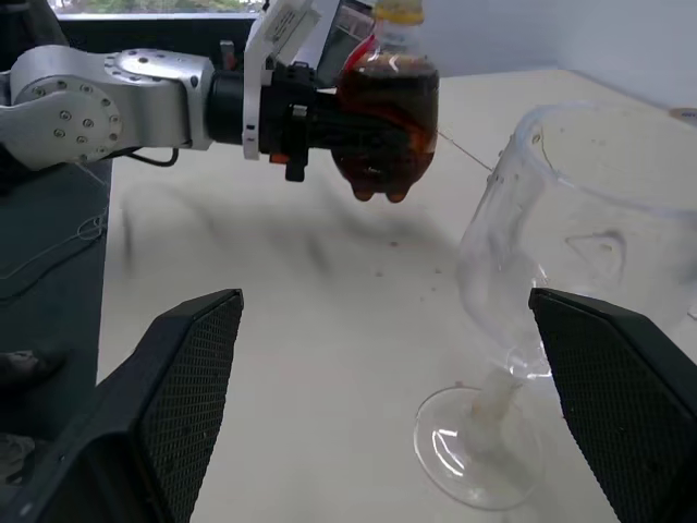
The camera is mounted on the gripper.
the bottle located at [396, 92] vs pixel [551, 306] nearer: Pixel [551, 306].
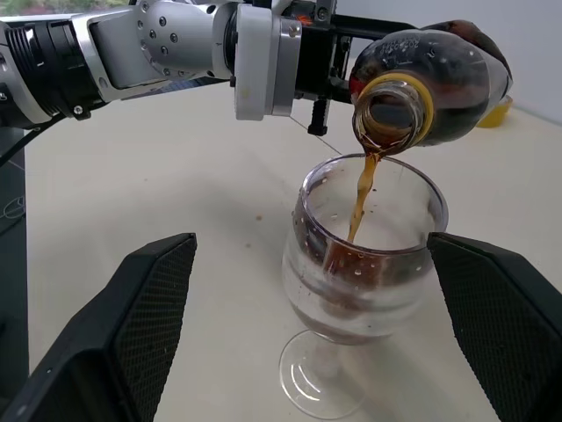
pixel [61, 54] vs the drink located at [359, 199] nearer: The drink located at [359, 199].
